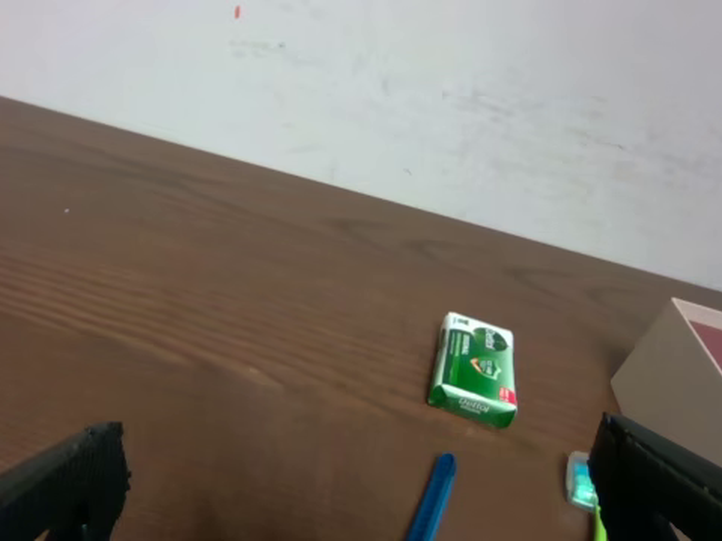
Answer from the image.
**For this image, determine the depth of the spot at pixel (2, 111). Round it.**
56 centimeters

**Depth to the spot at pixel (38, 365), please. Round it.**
29 centimeters

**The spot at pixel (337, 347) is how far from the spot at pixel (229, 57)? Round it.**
38 centimeters

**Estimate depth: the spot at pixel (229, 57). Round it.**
55 centimeters

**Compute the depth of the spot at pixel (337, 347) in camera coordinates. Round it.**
37 centimeters

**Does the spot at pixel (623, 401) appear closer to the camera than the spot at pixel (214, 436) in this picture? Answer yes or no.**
no

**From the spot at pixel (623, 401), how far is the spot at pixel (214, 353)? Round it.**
32 centimeters

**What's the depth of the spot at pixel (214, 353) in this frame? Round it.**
33 centimeters

